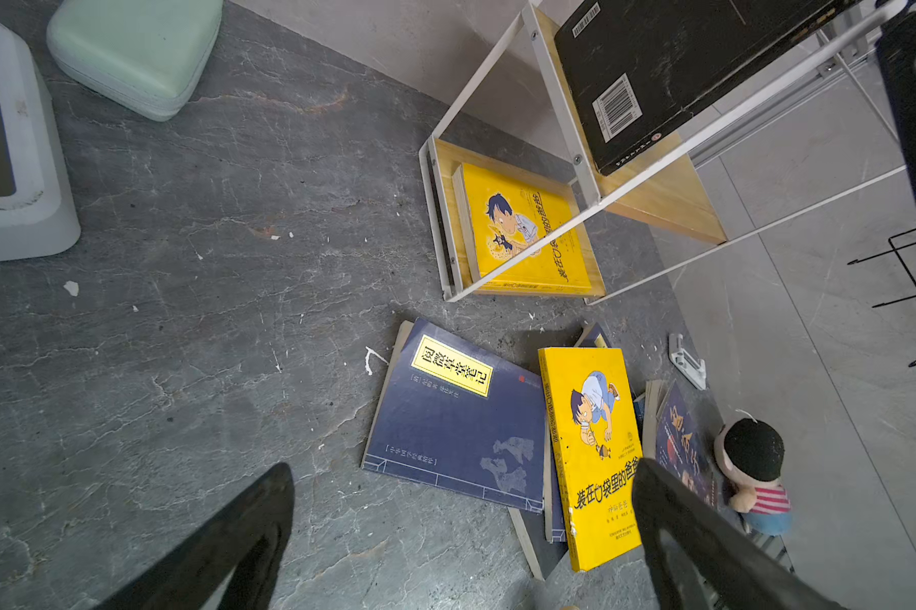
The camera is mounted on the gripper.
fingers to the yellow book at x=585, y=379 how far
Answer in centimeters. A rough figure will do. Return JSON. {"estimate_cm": 37}
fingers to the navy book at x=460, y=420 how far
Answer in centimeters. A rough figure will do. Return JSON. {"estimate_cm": 25}
